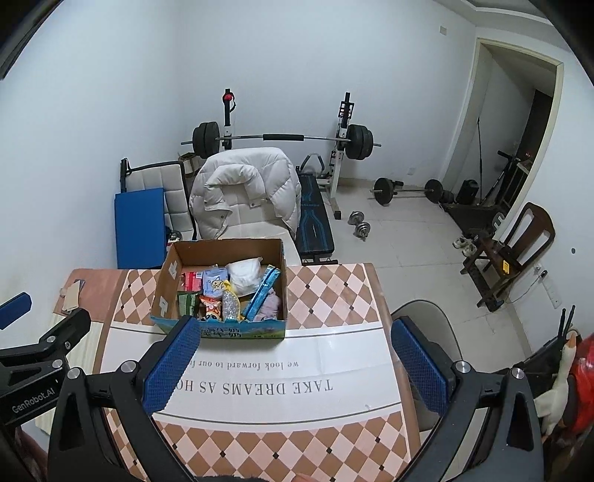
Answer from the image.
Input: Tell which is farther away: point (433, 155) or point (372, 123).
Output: point (433, 155)
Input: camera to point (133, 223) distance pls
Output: approx. 0.96 m
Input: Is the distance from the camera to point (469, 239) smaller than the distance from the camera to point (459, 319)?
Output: nope
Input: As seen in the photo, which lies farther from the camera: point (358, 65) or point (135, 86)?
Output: point (358, 65)
